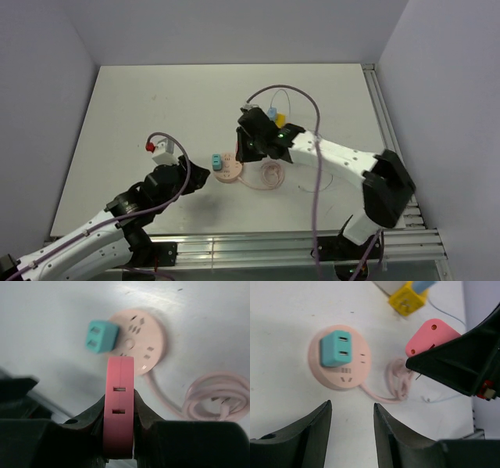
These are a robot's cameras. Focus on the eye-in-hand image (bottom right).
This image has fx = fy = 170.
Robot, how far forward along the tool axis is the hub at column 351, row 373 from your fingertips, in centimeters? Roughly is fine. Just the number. 11
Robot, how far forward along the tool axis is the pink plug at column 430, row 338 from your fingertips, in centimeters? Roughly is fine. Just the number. 9
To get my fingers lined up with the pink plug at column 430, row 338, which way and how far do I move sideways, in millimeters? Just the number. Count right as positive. 88
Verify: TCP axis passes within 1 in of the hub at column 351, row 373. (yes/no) no
